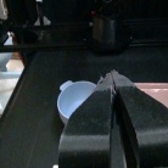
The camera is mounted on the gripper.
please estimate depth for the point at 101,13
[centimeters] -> About 72.6 cm.
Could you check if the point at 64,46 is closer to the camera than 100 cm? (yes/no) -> yes
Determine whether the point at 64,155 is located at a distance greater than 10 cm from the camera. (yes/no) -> no
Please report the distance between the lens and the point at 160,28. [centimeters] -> It's about 86.7 cm away.
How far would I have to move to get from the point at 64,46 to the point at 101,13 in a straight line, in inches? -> It's about 7.8 in.
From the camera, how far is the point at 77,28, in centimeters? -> 97.4 cm.
